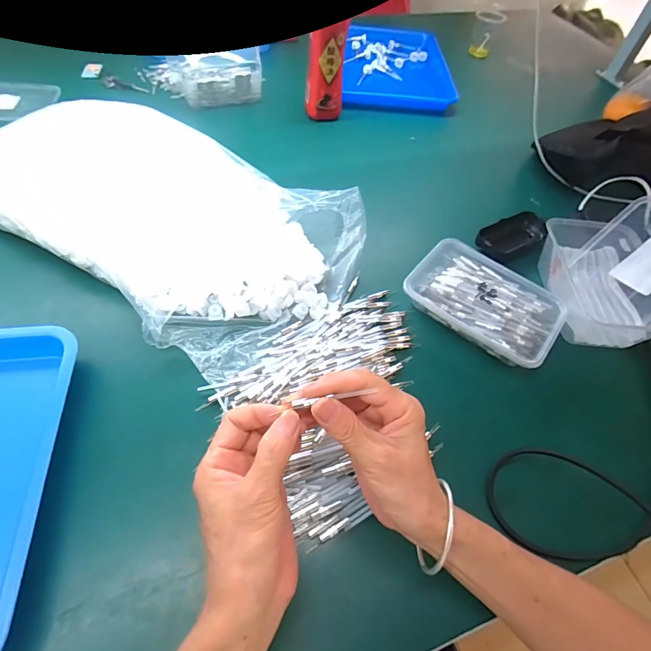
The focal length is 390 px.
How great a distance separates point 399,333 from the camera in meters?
0.450

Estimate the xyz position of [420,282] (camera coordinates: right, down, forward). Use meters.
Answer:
(0.120, -0.054, 0.492)

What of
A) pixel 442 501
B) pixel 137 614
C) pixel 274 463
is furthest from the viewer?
pixel 137 614

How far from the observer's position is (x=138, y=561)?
314mm

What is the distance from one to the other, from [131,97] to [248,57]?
22.9 cm

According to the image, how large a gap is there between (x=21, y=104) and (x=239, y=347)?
0.670m

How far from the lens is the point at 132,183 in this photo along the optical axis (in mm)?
496

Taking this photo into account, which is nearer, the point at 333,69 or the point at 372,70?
the point at 333,69

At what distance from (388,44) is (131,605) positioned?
1.158 m

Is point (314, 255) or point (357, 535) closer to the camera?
point (357, 535)

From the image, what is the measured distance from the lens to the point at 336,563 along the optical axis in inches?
12.50

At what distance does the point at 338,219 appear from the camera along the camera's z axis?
501 millimetres

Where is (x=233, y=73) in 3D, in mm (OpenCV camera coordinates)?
(-168, -462, 715)

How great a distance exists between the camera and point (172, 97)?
73.7cm

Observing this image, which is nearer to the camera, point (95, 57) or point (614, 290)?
point (614, 290)

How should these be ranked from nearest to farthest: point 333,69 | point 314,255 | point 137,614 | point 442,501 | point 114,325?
point 442,501, point 137,614, point 114,325, point 314,255, point 333,69

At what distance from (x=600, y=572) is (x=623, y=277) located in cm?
97.2

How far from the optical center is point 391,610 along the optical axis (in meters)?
0.302

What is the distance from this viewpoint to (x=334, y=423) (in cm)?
25.8

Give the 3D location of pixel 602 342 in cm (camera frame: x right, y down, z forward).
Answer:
(33.3, 2.1, 46.8)

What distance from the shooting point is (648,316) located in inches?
17.93

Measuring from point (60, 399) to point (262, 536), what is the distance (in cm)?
25.4

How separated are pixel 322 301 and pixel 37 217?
34.5 cm
